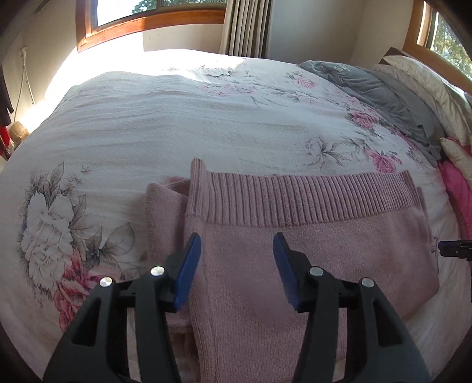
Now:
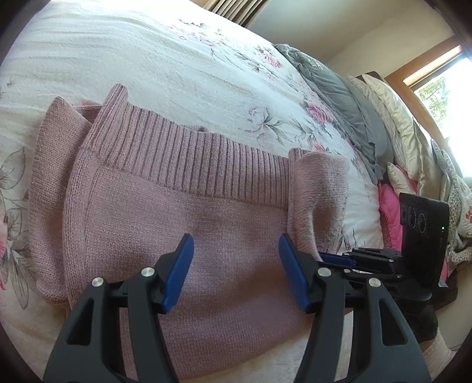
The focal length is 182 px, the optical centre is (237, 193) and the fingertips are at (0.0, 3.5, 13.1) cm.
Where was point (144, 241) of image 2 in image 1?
[251, 271]
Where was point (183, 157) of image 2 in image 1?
[267, 200]
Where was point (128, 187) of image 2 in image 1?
[230, 235]
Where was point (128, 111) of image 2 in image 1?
[210, 178]
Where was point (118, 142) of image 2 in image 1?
[212, 204]
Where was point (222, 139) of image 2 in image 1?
[292, 178]
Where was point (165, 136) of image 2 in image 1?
[246, 189]
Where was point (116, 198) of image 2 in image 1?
[223, 245]
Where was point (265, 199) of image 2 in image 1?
[339, 215]
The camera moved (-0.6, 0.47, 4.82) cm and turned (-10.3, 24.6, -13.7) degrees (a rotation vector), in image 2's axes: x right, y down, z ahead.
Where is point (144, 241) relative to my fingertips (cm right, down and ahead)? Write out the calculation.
Same point in image 1: (251, 271)
Lens distortion: too large to triangulate
Depth by eye ≈ 12.6 cm
Right of the camera ≈ -7.2 cm
Down from the camera ≈ 3.8 cm
Offset = (right, down, depth) − fingertips = (-7.2, 3.8, 12.6) − (0.0, 3.5, 13.1) = (-7.2, 0.3, -0.5) cm
Between the fingers? no
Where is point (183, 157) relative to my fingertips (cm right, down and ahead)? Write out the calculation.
Same point in image 1: (267, 200)
Lens distortion: too large to triangulate
Depth by eye ≈ 17.3 cm
Right of the camera ≈ -5.3 cm
Down from the camera ≈ -3.6 cm
Offset = (right, down, depth) − fingertips = (-5.3, -3.6, 17.3) − (0.0, 3.5, 13.1) = (-5.3, -7.1, 4.2) cm
Between the fingers? no
